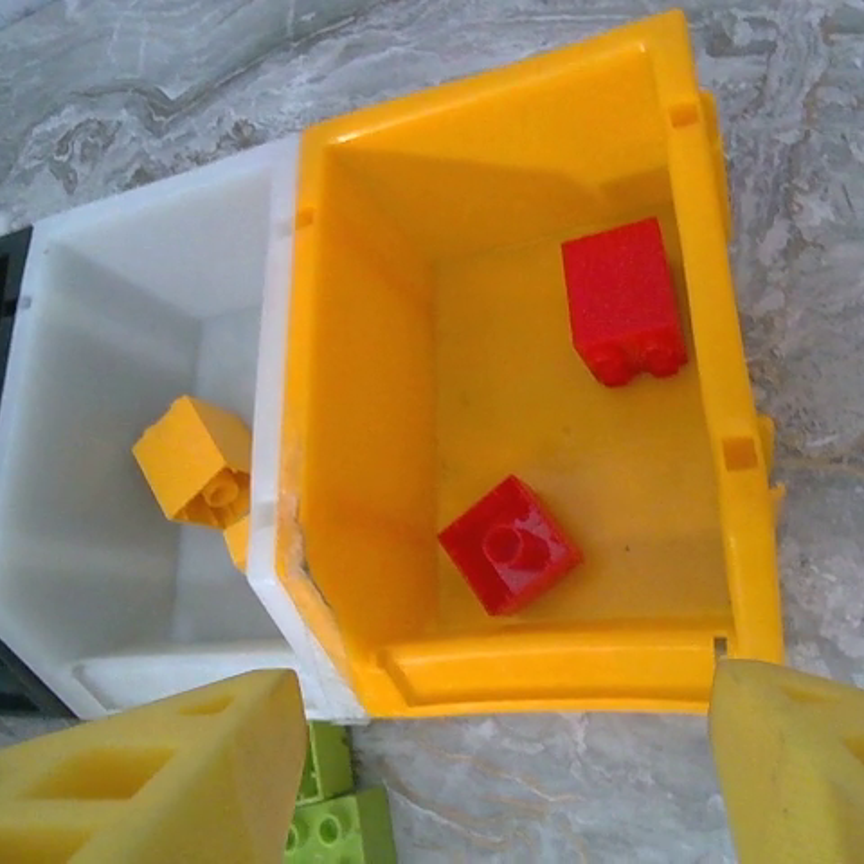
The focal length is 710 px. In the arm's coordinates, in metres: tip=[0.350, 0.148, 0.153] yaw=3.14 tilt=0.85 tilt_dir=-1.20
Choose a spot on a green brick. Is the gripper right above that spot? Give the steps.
Green brick: at (346, 828)
Where the gripper would land: (654, 684)
Error right in the image ≈ -0.103 m
Error up in the image ≈ -0.042 m
Image right, in the arm's axes = (cos(yaw), sin(yaw)) = (cos(3.14), sin(3.14)) = (-1.000, 0.002)
Image up, in the arm's axes = (-sin(yaw), cos(yaw)) = (-0.002, -1.000)
Move = error right × image right + error up × image up = -0.103 × (-1.000, 0.002) + (-0.042) × (-0.002, -1.000) = (0.103, 0.042) m
Target = tip + move = (0.350, 0.148) + (0.103, 0.042) = (0.453, 0.190) m
Length of the move = √(0.103² + 0.042²) = 0.111 m
Lined up (within 0.02 m)? 0.111 ≥ 0.02, so no
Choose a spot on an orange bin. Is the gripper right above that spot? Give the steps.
Orange bin: at (438, 382)
Where the gripper would land: (654, 684)
Error right in the image ≈ -0.077 m
Error up in the image ≈ 0.109 m
Image right, in the arm's axes = (cos(yaw), sin(yaw)) = (cos(3.14), sin(3.14)) = (-1.000, 0.002)
Image up, in the arm's axes = (-sin(yaw), cos(yaw)) = (-0.002, -1.000)
Move = error right × image right + error up × image up = -0.077 × (-1.000, 0.002) + 0.109 × (-0.002, -1.000) = (0.077, -0.109) m
Target = tip + move = (0.350, 0.148) + (0.077, -0.109) = (0.427, 0.039) m
Length of the move = √(0.077² + (-0.109)²) = 0.133 m
Lined up (within 0.02 m)? 0.133 ≥ 0.02, so no
